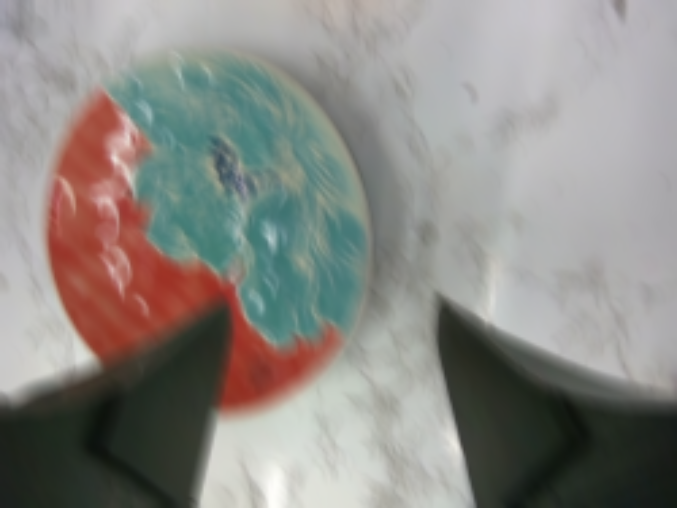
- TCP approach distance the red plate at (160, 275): 8.5 centimetres
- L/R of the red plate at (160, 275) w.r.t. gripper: Left
